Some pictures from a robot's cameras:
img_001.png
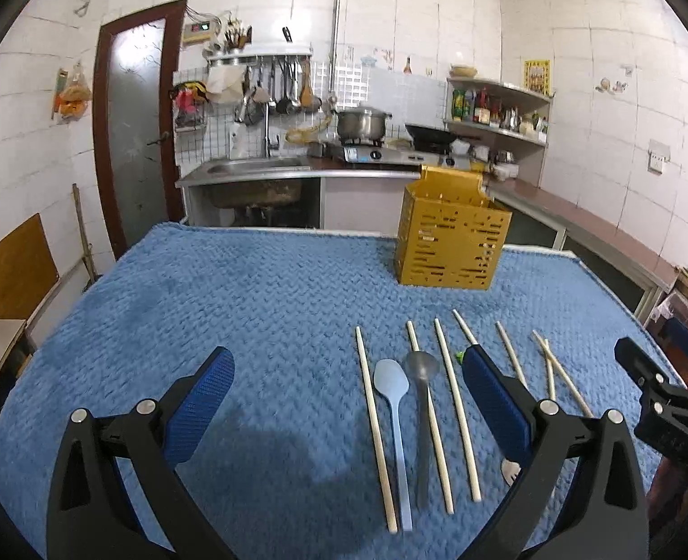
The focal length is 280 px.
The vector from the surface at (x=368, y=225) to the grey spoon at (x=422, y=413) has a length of 117 cm.
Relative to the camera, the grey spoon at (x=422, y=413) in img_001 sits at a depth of 22 cm.
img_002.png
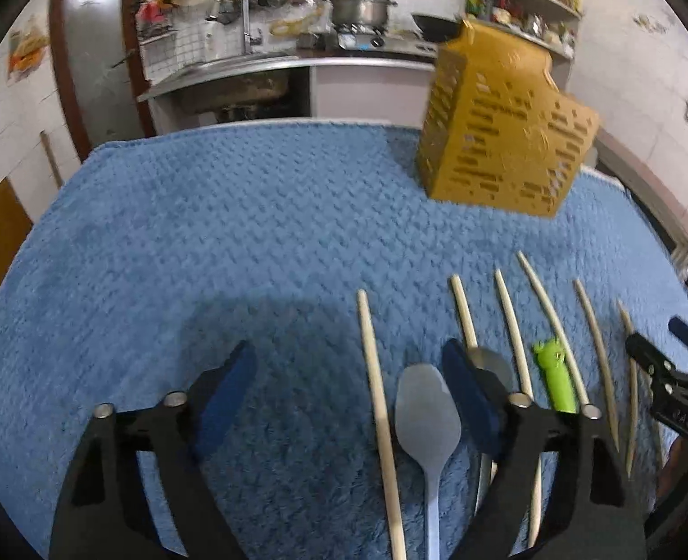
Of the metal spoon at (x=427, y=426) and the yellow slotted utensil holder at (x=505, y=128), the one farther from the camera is the yellow slotted utensil holder.
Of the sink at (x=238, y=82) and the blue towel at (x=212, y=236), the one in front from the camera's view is the blue towel.
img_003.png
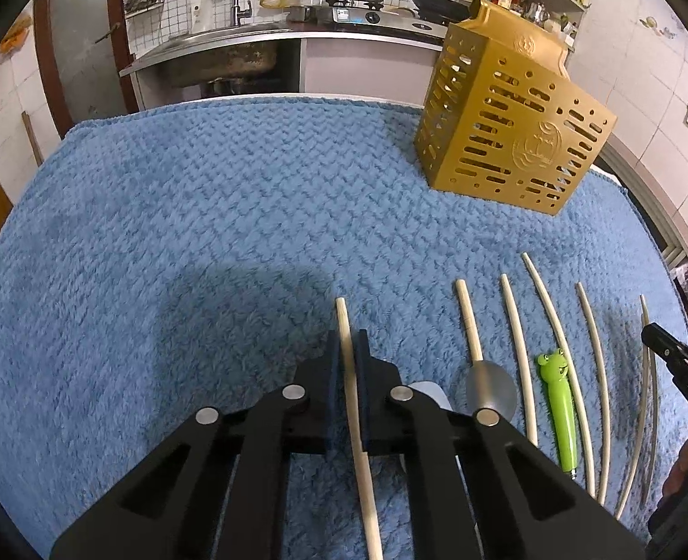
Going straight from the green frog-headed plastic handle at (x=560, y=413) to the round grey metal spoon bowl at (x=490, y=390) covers 6 cm.
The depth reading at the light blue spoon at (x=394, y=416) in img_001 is 22 cm.
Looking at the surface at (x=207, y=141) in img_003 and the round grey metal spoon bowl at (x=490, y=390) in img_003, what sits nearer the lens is the round grey metal spoon bowl at (x=490, y=390) in img_003.
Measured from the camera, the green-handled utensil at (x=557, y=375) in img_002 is 12 cm away.
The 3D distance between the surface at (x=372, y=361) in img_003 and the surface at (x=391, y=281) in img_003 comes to 7 cm.
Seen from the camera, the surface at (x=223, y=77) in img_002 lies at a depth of 71 cm.
